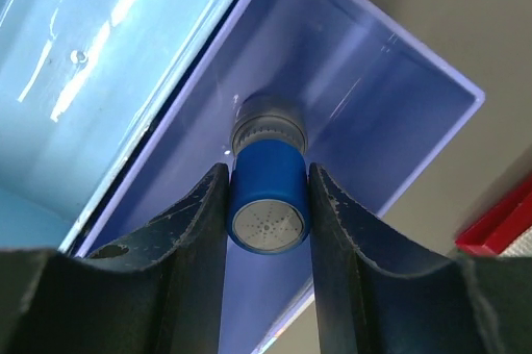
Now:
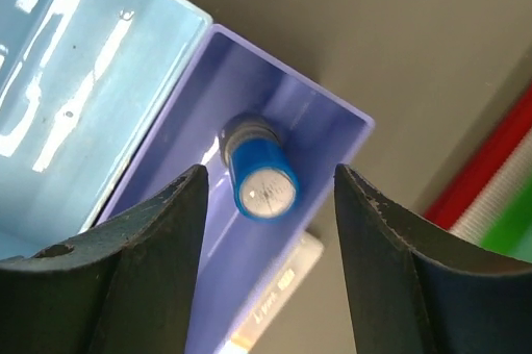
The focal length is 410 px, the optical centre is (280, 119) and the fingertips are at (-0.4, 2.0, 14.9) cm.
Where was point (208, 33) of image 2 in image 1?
out of view
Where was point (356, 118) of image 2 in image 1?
[457, 90]
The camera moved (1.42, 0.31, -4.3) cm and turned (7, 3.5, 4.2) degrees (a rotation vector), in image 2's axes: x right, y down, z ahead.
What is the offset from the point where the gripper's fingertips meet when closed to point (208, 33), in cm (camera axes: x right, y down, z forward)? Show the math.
In image 1: out of view, so can't triangulate
Depth by eye ≈ 14.2 cm
Right of the camera = (x - centre x) · depth / focal length = (208 - 280) · 14.2 / 410 = -2.5 cm
Down from the camera = (y - centre y) · depth / focal length = (33 - 119) · 14.2 / 410 = -3.0 cm
Offset = (right, down, depth) - fingertips = (-2.5, -3.0, 14.2) - (-0.4, 2.0, 14.9) = (-2.1, -5.0, -0.7) cm
Between the fingers? no
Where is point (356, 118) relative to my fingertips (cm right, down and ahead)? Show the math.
In image 1: (457, 90)
Lens distortion: small
Corrected for the turn = (457, 90) rotated by (-7, -3.5, -4.2) degrees = (427, 129)
Parallax in x = 427 - 356 = 71 px
Pixels from centre = 427 - 280 = 147 px
Depth = (focal length · move right - pixels from centre · move ahead) / parallax = (410 · 1.42 - 147 · (-4.3)) / 71 = (582.2 - (-632.1)) / 71 = 1214.3 / 71 = 17.1 cm
Right of the camera = (x - centre x) · depth / focal length = (356 - 280) · 17.1 / 410 = 3.2 cm
Down from the camera = (y - centre y) · depth / focal length = (118 - 119) · 17.1 / 410 = 0.0 cm
Offset = (right, down, depth) - fingertips = (3.2, 0.0, 17.1) - (-0.4, 2.0, 14.9) = (3.6, -2.0, 2.2) cm
Between the fingers? no
